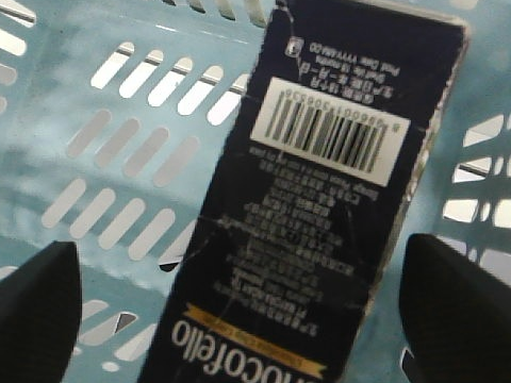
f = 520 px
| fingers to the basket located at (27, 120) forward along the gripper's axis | 19.6 centimetres |
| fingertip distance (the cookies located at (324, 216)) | 2.5 centimetres |
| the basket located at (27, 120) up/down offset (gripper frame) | 2.5 centimetres down |
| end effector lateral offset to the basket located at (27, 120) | 12.3 centimetres to the left |
